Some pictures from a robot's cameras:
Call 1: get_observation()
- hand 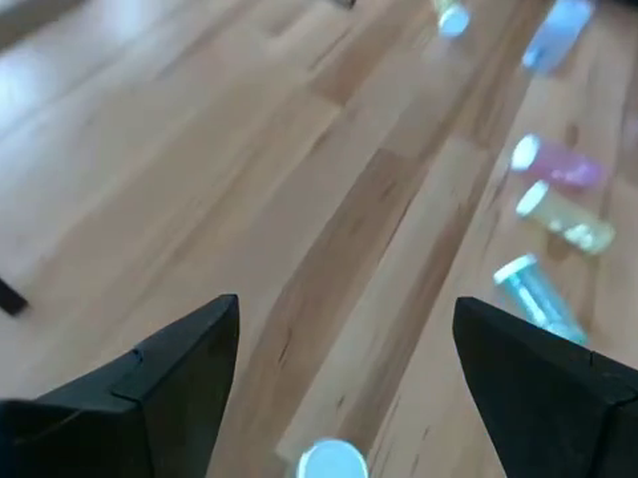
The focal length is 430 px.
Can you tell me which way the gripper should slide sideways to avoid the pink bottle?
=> left
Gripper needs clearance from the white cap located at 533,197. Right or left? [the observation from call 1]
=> left
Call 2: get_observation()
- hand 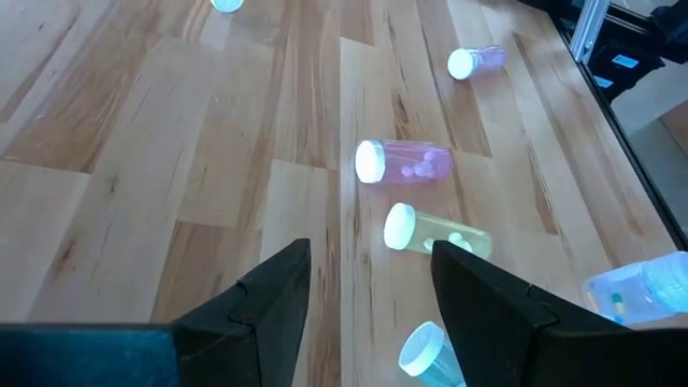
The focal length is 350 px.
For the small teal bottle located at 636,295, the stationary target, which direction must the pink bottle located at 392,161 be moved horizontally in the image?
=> right
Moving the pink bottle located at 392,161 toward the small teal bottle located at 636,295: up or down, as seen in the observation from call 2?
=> down
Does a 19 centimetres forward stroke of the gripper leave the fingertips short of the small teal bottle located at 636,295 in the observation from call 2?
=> no
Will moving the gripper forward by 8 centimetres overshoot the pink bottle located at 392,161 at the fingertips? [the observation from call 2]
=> no
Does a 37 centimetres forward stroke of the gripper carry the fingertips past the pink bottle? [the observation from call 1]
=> yes
